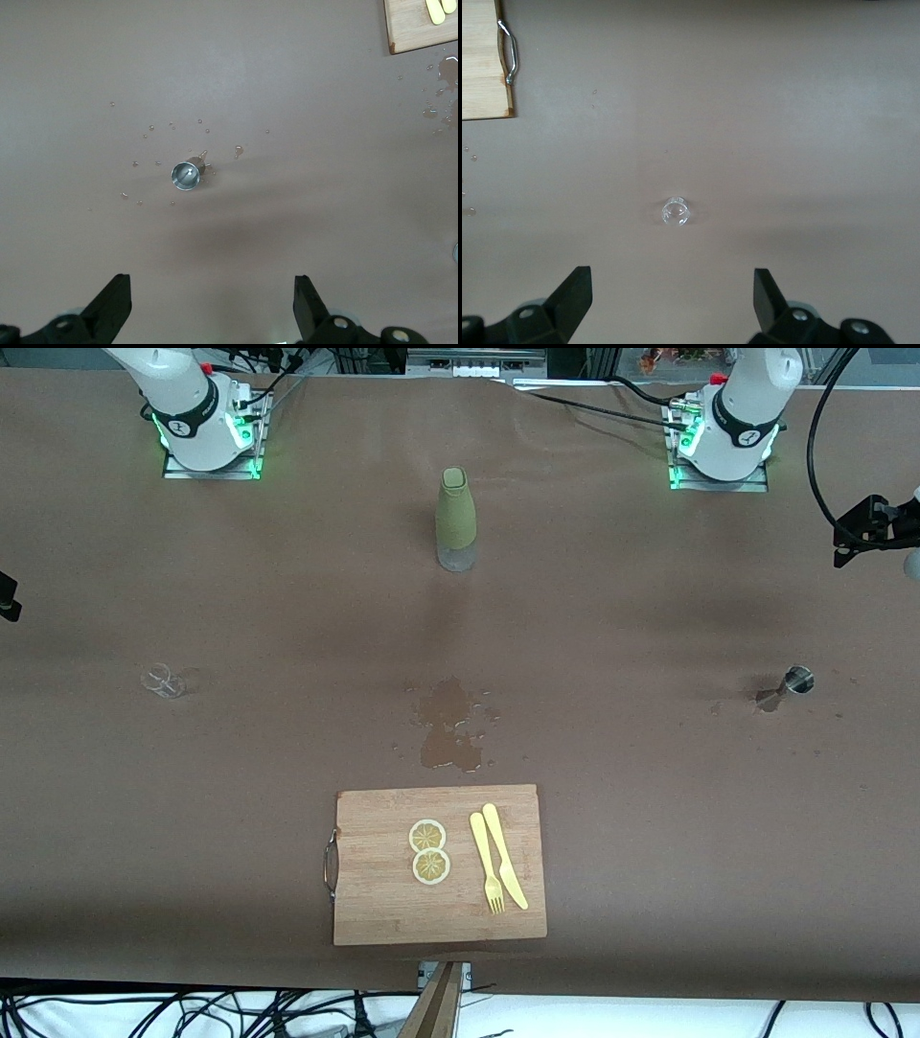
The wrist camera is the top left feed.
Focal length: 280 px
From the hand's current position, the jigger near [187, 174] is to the left.
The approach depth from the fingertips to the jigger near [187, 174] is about 0.315 m.
